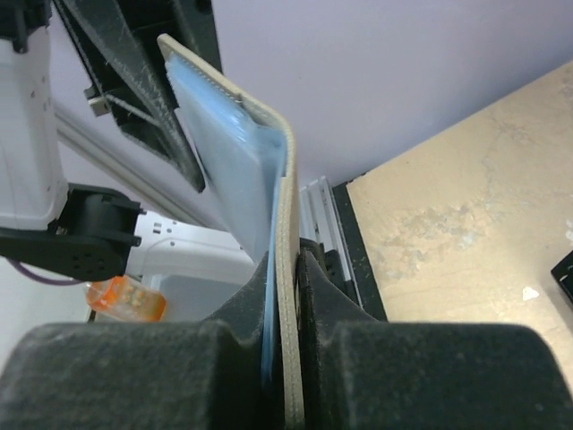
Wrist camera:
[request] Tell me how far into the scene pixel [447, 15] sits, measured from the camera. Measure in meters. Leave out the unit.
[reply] 0.538
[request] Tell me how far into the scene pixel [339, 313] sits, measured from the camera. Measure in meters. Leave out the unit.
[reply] 0.081
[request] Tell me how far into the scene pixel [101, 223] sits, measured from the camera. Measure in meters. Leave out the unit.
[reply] 0.373
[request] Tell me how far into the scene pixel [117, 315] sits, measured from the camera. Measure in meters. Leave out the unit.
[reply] 0.756
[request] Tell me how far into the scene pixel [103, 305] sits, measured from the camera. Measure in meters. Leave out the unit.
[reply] 0.727
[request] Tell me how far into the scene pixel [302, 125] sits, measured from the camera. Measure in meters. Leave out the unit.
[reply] 0.663
